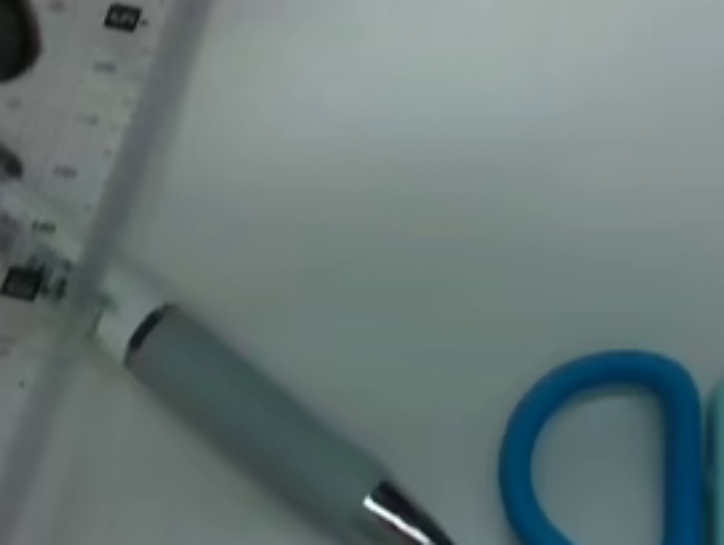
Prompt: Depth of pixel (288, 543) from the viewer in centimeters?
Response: around 22 cm

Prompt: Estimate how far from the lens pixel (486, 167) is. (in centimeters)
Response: around 25 cm

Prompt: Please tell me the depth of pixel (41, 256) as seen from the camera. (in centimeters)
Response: around 23 cm

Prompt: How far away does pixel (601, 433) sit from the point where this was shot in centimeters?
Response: around 23 cm

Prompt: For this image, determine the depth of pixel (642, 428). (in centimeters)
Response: around 23 cm

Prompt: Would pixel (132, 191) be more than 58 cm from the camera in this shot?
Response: no

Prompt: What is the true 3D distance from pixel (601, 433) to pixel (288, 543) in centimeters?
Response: around 5 cm

